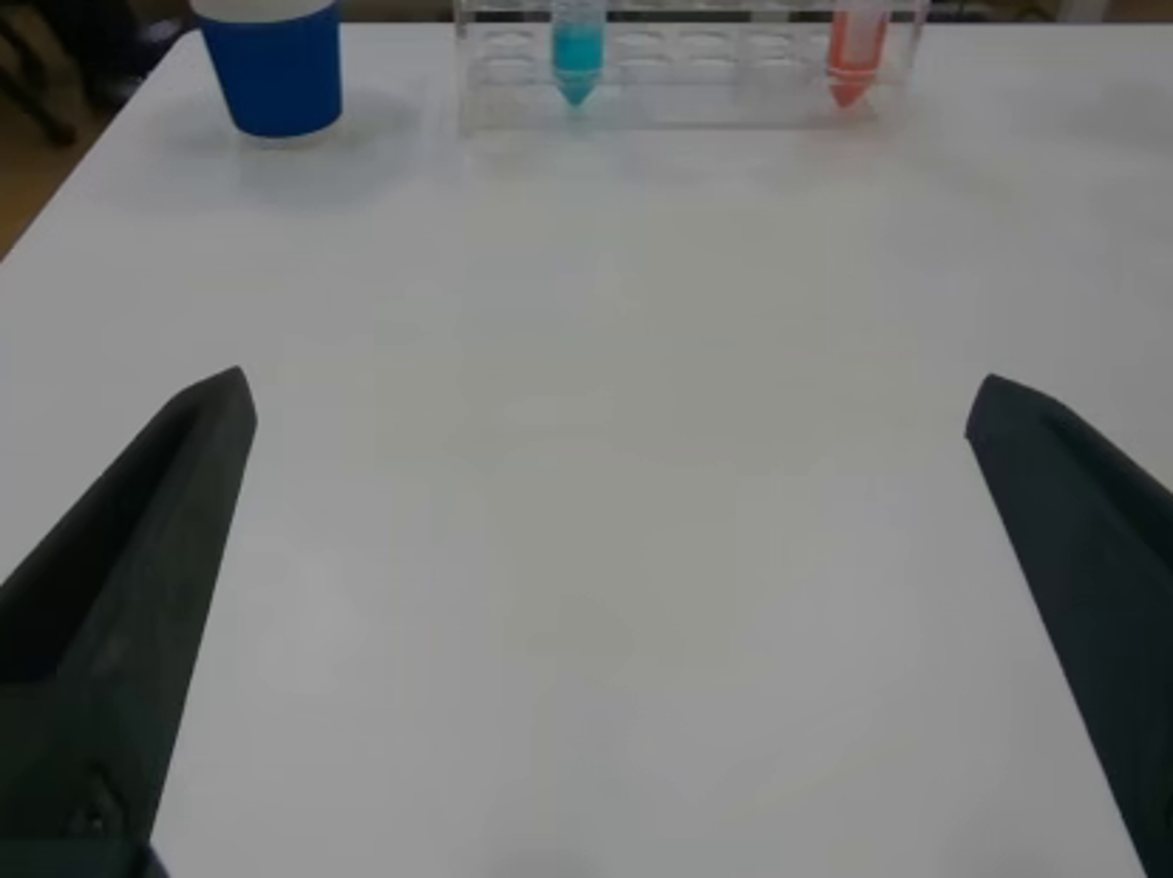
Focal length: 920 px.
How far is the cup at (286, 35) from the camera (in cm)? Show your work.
Physical size ≈ 6.4 cm
Opposite edges: (204, 37), (337, 35)
Size in the image = sqrt((337 - 204)^2 + (37 - 35)^2) = 133 px
Distance = focal length * physical size / size in the image = 920 * 6.4 / 133 = 44.3 cm
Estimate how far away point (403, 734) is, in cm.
24.3
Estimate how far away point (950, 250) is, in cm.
41.4
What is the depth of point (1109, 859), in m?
0.22
